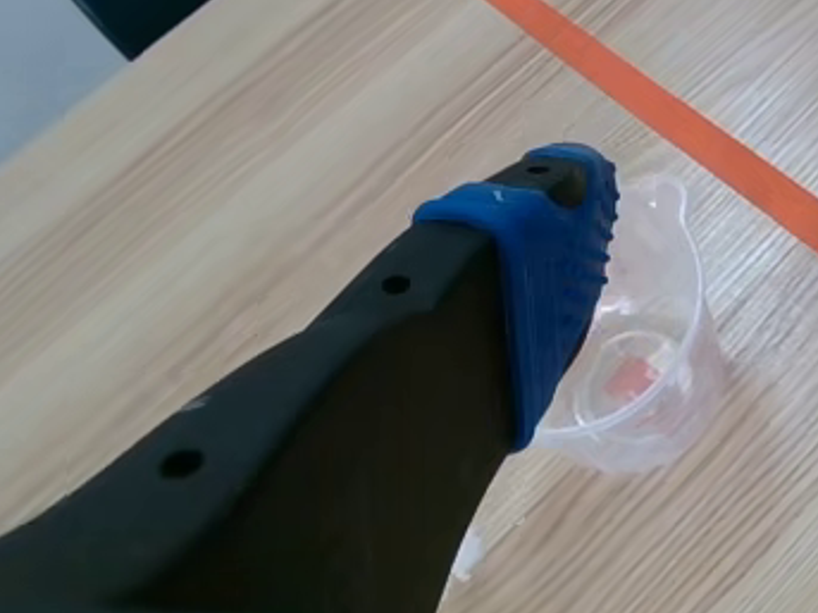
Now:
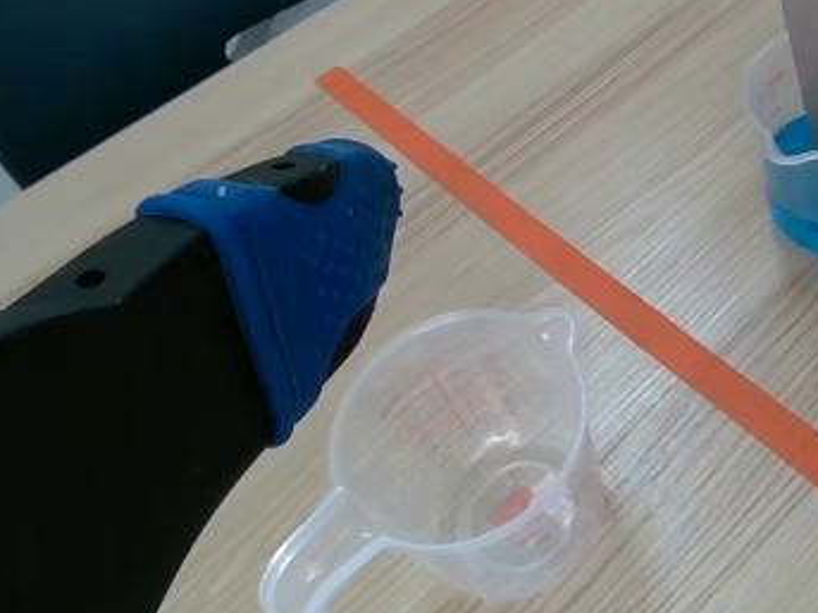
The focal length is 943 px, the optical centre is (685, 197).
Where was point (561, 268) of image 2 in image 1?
[668, 123]
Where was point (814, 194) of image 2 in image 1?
out of view
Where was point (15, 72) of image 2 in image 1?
out of view
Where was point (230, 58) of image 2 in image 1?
out of view
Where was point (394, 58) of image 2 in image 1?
out of view
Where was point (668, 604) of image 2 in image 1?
[796, 477]
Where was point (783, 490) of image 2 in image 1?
out of view
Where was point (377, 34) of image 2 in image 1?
out of view
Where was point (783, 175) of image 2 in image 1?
out of view
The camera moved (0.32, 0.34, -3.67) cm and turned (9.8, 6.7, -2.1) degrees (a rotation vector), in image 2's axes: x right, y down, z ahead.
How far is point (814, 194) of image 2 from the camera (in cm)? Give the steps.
Same point in image 1: out of view, so can't triangulate
Estimated depth ~ 42.4 cm
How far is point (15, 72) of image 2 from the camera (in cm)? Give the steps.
Same point in image 1: out of view, so can't triangulate
Estimated depth ~ 60.9 cm
